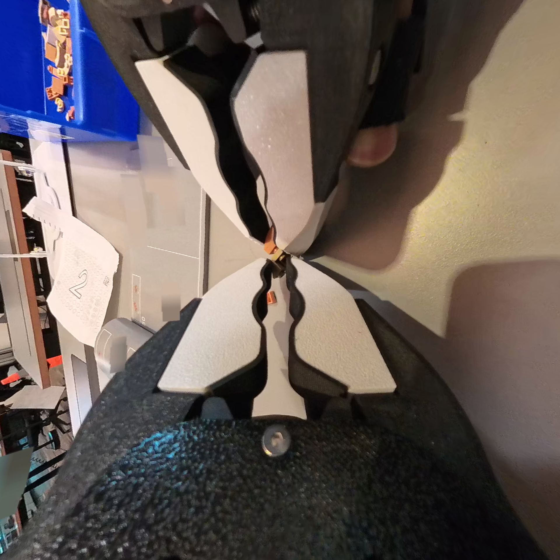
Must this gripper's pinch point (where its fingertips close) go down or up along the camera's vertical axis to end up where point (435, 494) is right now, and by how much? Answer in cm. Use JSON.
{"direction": "down", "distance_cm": 4.9}

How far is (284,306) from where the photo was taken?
15.9 centimetres

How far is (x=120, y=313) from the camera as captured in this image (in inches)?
11.99

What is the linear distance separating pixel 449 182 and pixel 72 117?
404 millimetres

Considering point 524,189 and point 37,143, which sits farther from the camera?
point 37,143

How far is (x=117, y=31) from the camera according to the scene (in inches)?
2.89

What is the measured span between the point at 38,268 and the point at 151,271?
189.1 cm

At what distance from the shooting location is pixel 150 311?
0.251 m

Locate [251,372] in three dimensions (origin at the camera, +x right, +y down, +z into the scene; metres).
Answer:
(-0.008, 0.027, 0.068)

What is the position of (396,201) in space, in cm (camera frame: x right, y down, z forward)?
(5.7, -3.8, 11.4)

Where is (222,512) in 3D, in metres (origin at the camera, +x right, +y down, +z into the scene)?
(-0.010, 0.040, 0.040)

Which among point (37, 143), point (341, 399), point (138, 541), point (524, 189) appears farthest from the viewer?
point (37, 143)

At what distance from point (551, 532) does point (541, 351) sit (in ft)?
0.250

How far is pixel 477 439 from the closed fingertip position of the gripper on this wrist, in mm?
111

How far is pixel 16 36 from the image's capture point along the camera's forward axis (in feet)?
1.012

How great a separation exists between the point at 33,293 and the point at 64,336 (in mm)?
1146

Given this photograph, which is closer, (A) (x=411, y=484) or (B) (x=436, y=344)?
(A) (x=411, y=484)

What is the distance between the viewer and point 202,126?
0.281 feet

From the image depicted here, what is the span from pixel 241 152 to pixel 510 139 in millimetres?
106

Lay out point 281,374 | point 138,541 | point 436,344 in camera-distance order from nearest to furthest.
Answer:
point 138,541 → point 436,344 → point 281,374

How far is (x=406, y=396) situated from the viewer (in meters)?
0.061

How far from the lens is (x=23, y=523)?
112.57 inches

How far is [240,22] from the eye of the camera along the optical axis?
5.4cm

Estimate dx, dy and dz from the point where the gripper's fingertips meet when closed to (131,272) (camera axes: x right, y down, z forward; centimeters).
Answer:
(-16.8, 0.3, 12.3)

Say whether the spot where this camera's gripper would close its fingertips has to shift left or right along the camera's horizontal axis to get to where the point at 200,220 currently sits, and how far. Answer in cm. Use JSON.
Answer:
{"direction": "left", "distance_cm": 6.3}

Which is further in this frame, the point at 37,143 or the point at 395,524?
the point at 37,143

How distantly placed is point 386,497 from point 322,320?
49mm
